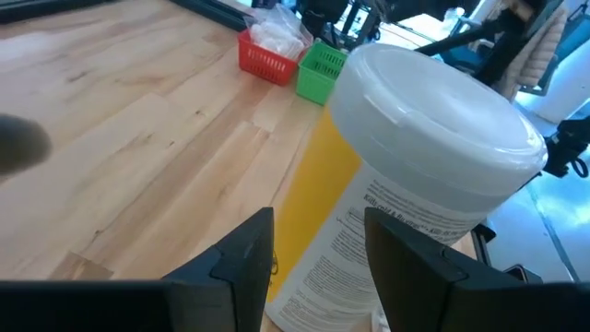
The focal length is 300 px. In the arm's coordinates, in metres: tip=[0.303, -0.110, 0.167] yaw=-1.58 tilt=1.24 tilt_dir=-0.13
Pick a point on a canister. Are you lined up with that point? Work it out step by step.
Canister: at (416, 175)
Where the gripper would land if it went straight down: below the picture
Gap right in the picture ≈ 0.036 m
Gap up in the picture ≈ 0.021 m
Picture right, in the arm's axes = (cos(yaw), sin(yaw)) = (cos(-1.58), sin(-1.58)) = (-0.009, -1.000)
Picture up, in the arm's axes = (-sin(yaw), cos(yaw)) = (1.000, -0.009)
Move = gap right × picture right + gap up × picture up = 0.036 × (-0.009, -1.000) + 0.021 × (1.000, -0.009) = (0.021, -0.036) m
Target = tip + move = (0.303, -0.110) + (0.021, -0.036) = (0.324, -0.146) m
Distance to move = √(0.021² + (-0.036)²) = 0.042 m
Lined up (within 0.02 m)? 0.042 ≥ 0.02, so no
